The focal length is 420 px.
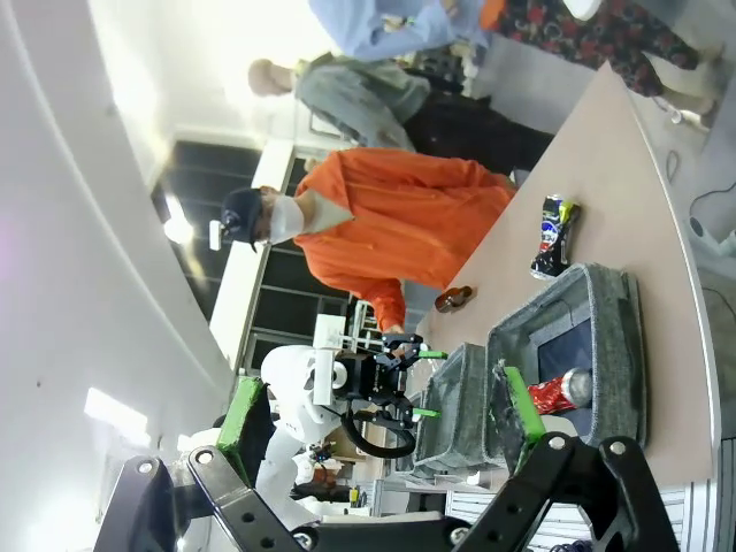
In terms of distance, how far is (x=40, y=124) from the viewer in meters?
1.372

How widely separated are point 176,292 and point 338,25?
3.000 metres

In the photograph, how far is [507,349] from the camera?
67.5 centimetres

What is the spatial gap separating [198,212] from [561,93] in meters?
4.459

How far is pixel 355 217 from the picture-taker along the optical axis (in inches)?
49.31

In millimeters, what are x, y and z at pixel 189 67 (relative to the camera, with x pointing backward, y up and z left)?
(-4141, 2523, 2090)

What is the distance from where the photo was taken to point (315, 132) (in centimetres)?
548.8

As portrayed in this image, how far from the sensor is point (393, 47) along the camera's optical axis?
107.0 cm

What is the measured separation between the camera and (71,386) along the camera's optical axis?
6.297 ft

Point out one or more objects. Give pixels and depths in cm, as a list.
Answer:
- dark can [554, 236]: 59.8 cm
- basket [615, 299]: 43.1 cm

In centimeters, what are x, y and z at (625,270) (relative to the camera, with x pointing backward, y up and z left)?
(-46.6, 1.7, -32.6)

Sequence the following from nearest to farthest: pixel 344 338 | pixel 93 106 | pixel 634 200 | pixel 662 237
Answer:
pixel 662 237 < pixel 634 200 < pixel 93 106 < pixel 344 338

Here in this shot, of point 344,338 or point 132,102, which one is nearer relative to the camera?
point 132,102

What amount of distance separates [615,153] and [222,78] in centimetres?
496.0

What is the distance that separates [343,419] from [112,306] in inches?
93.60

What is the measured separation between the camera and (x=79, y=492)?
6.248 feet

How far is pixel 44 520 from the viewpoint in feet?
4.914
